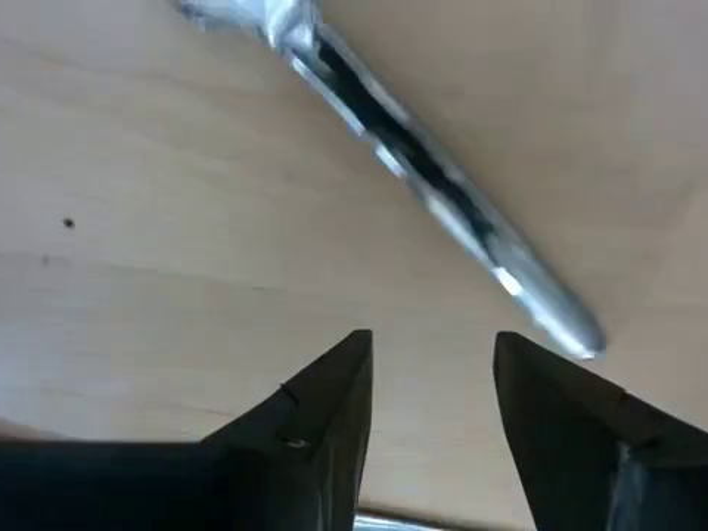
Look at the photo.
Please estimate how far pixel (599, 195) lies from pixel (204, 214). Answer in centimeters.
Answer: Just about 9.4 centimeters.
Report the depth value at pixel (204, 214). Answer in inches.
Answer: Estimated at 4.5 inches.
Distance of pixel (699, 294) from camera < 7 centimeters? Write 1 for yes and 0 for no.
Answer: 0
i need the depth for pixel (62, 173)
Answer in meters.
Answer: Its depth is about 0.111 meters.
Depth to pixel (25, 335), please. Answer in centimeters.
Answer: Pixel (25, 335) sits about 13.3 centimeters away.
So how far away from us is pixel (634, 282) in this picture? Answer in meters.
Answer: Its depth is about 0.121 meters.
